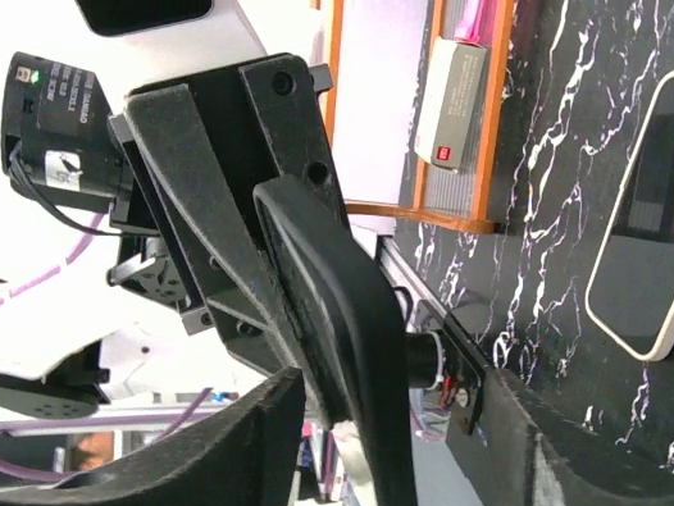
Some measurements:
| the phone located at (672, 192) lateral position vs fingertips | right by 6in |
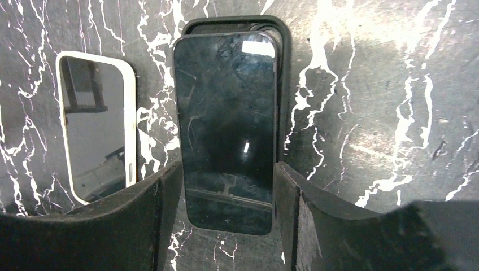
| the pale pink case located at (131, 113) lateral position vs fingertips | left by 3in |
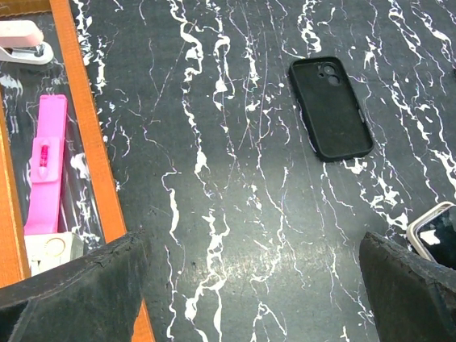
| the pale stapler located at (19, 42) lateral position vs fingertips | left by 10in |
